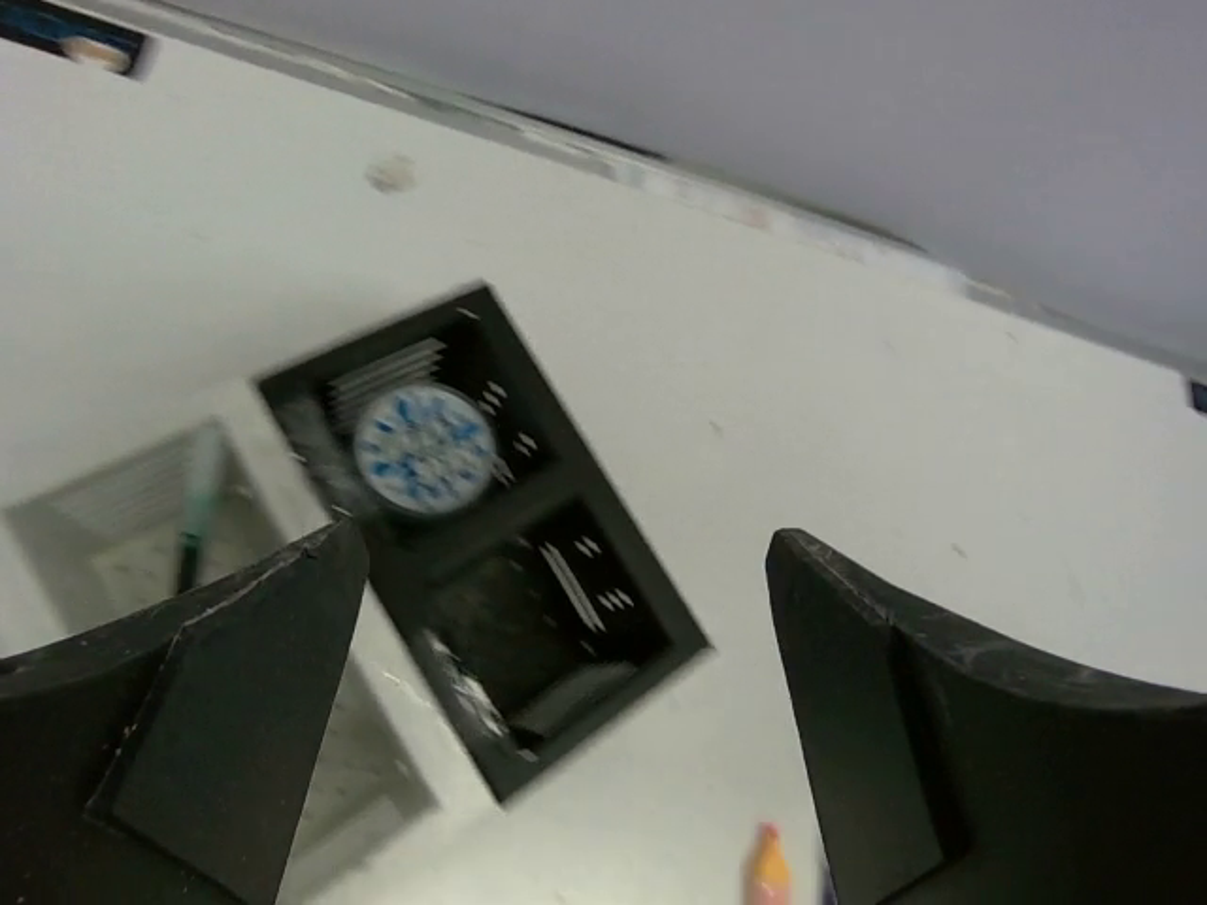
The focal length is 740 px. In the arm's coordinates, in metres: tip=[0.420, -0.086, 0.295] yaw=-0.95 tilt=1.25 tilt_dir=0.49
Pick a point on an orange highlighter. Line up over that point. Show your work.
Orange highlighter: pixel (760, 872)
Spot straight below the gripper: (437, 623)
Offset right in the image ≈ 0.210 m
Offset up in the image ≈ -0.116 m
Image right, in the arm's axes = (cos(yaw), sin(yaw)) = (cos(-0.95), sin(-0.95)) = (0.582, -0.813)
Image up, in the arm's axes = (-sin(yaw), cos(yaw)) = (0.813, 0.582)
Move = offset right × image right + offset up × image up = 0.210 × (0.582, -0.813) + (-0.116) × (0.813, 0.582) = (0.028, -0.238) m
Target = tip + move = (0.420, -0.086) + (0.028, -0.238) = (0.448, -0.324) m
Length of the move = √(0.028² + (-0.238)²) = 0.240 m
Lined up to begin with (within 0.02 m)? 0.240 ≥ 0.02, so no
